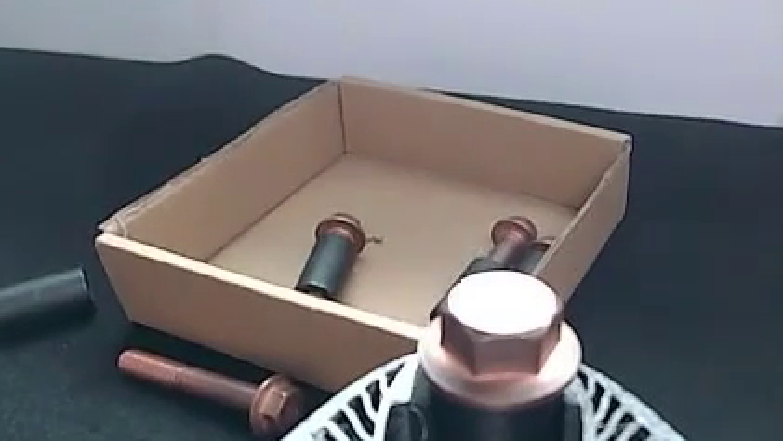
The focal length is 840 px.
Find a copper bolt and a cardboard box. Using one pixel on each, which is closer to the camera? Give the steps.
Copper bolt: at (274, 402), depth ≈ 28.0 cm
Cardboard box: at (398, 151), depth ≈ 42.5 cm
Depths: 28.0 < 42.5
Closer: copper bolt
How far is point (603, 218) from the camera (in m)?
0.369
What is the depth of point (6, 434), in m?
0.294
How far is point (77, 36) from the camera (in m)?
0.552
